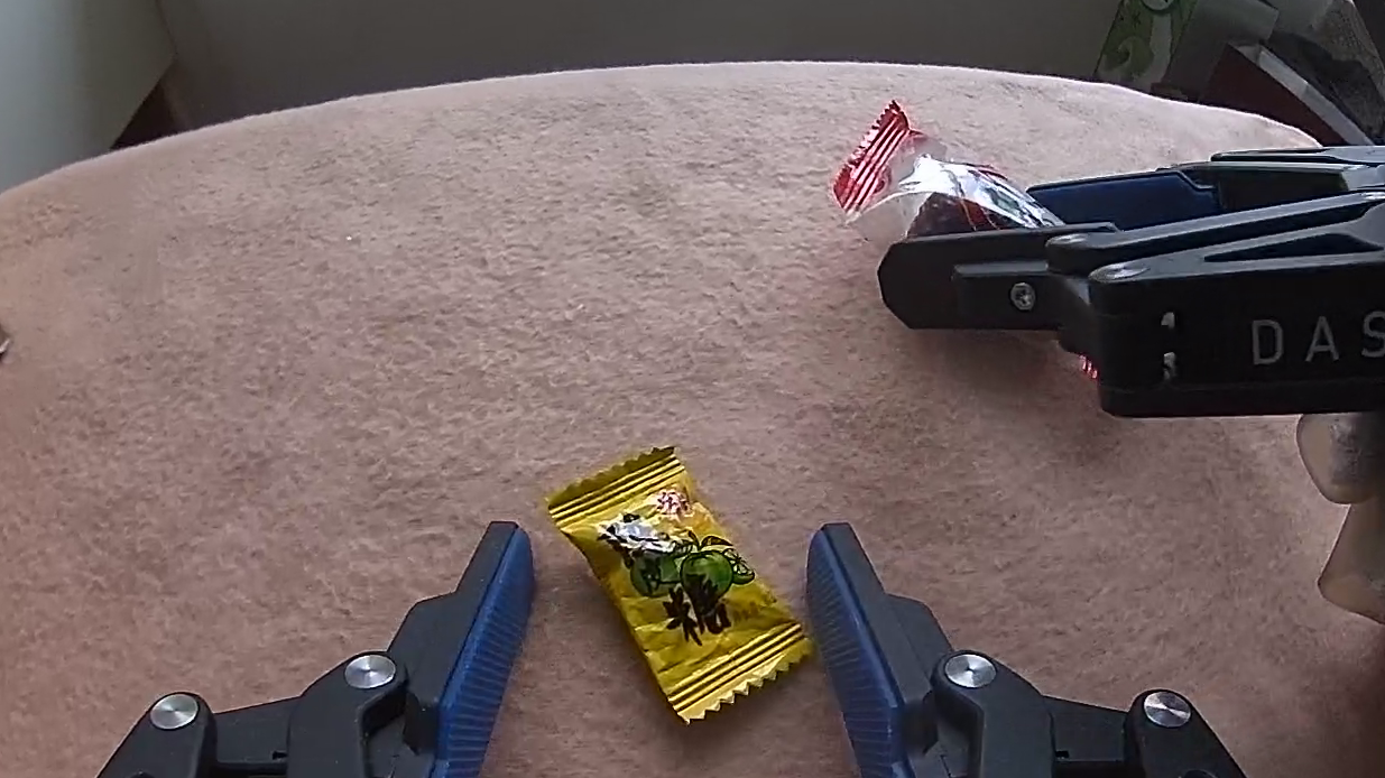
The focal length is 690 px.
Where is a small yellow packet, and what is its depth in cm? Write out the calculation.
Position in the image: (705, 621)
Opposite edges: (621, 612), (731, 543)
Apparent size = sqrt((731 - 621)**2 + (612 - 543)**2) = 130 px
Real size ~ 2.3 cm
Distance = focal length * real size / apparent size = 690 * 2.3 / 130 = 12.2 cm
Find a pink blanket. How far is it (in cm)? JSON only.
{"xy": [313, 342], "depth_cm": 15.1}
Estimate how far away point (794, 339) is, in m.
0.16
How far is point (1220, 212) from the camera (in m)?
0.13
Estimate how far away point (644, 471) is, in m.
0.13
